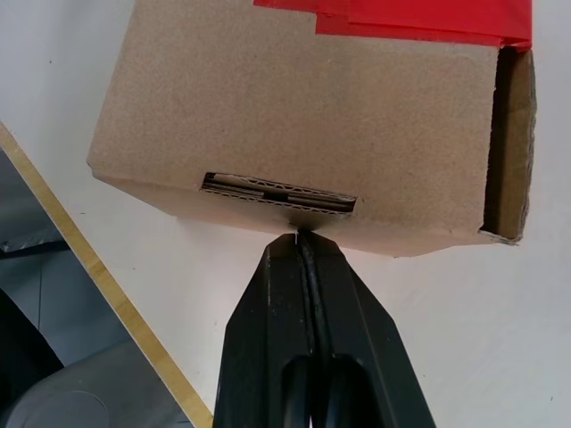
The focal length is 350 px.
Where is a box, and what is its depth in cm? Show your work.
Position in the image: (246, 119)
Edges: (109, 88), (530, 166)
Size in the image = sqrt((530 - 109)^2 + (166 - 88)^2) = 428 px
Real size ≈ 9.8 cm
Depth = focal length * real size / size in the image = 350 * 9.8 / 428 = 8.0 cm
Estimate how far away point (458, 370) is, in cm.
12.2
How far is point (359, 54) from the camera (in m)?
0.082
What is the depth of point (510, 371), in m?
0.122
